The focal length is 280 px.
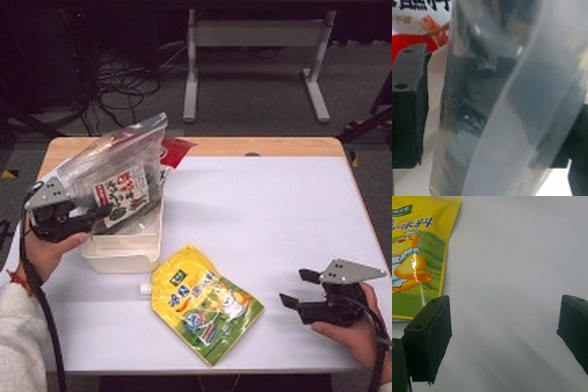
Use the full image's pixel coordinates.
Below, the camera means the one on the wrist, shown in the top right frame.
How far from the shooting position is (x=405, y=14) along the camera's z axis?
0.195 meters

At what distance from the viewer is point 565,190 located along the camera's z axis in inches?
8.22

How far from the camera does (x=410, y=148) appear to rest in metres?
0.083

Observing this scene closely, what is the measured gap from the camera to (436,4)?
0.217 m

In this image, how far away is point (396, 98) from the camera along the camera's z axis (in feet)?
0.254

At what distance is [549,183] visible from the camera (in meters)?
0.211

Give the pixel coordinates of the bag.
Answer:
[516,55]

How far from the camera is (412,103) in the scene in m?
0.079
